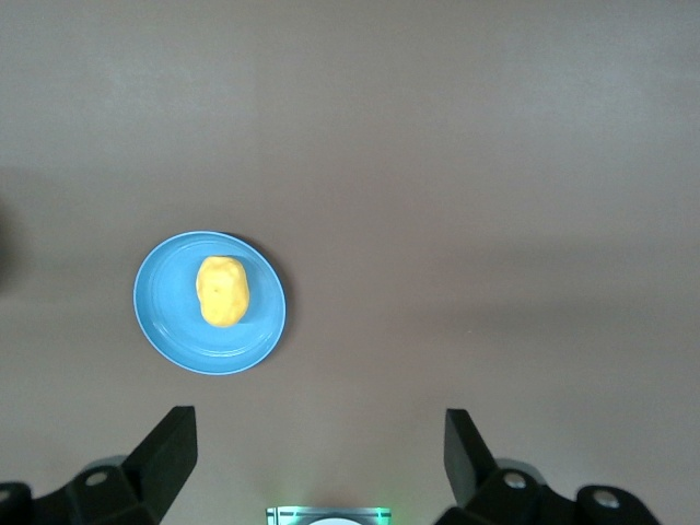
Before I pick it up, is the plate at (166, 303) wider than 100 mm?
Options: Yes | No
Yes
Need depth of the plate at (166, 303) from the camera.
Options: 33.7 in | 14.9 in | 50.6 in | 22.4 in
22.4 in
